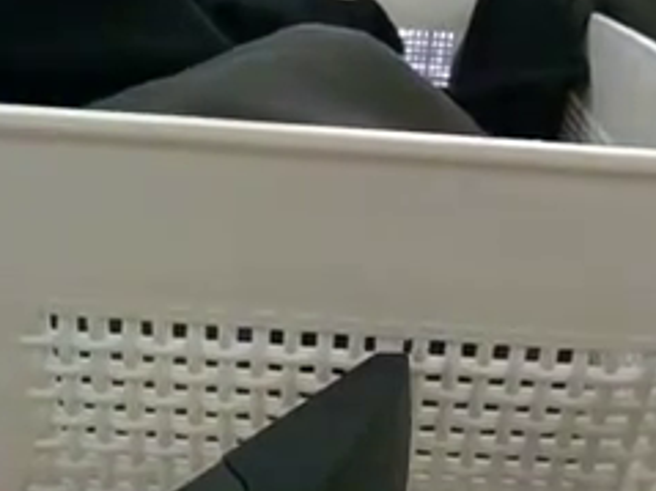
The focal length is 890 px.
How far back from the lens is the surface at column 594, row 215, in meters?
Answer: 0.105 meters.
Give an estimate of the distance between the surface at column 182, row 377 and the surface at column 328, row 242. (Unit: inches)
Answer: 1.1 inches.
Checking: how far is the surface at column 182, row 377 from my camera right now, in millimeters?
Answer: 121 millimeters.
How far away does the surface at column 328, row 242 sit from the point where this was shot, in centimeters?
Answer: 11.0 centimeters.
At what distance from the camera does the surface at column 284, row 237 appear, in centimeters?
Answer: 11.0 centimeters.
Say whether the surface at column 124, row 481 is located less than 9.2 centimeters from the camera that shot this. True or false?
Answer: False.
